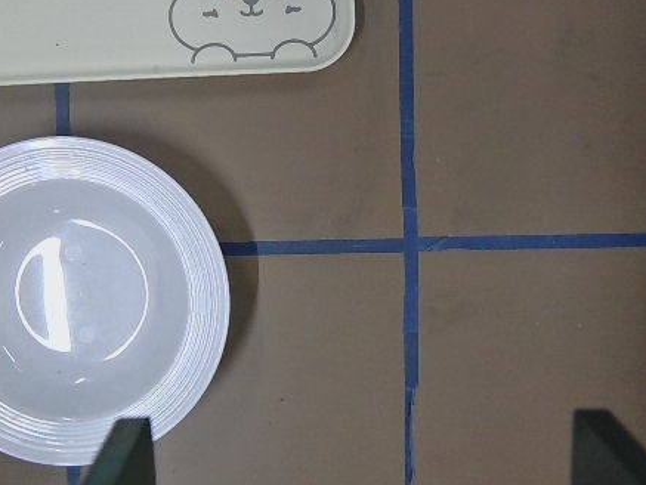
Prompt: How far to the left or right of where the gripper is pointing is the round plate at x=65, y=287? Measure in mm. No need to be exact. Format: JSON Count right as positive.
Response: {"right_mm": -183}

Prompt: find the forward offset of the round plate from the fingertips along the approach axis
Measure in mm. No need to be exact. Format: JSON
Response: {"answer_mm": 318}

